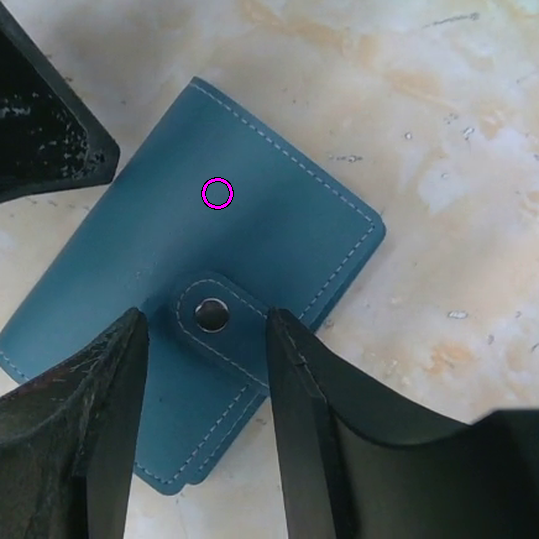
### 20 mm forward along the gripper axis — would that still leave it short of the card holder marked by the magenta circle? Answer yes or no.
yes

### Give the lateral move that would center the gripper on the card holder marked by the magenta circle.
right by 3 mm

